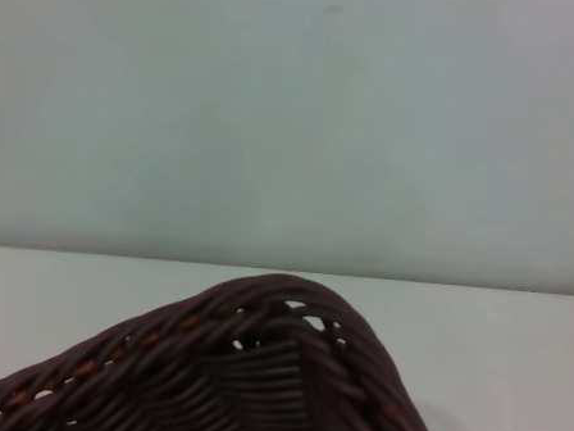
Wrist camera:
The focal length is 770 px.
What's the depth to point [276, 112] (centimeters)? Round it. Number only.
41
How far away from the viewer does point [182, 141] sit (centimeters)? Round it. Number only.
44
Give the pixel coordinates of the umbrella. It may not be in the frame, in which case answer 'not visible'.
not visible
